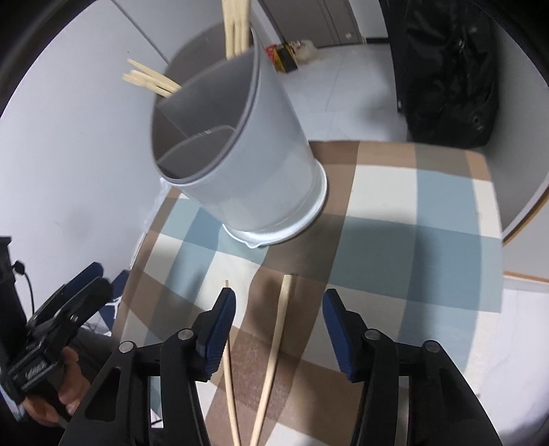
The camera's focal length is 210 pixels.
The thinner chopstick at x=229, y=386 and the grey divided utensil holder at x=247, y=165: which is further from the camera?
thinner chopstick

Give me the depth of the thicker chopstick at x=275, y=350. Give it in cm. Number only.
14.7

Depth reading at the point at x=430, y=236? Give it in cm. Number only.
13.7

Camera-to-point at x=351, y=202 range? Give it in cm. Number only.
18.0

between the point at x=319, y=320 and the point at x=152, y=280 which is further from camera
point at x=152, y=280

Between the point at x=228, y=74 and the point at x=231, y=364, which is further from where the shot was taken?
point at x=231, y=364

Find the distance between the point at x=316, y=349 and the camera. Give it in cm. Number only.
13.8

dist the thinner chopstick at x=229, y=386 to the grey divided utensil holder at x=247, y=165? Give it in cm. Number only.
17.1

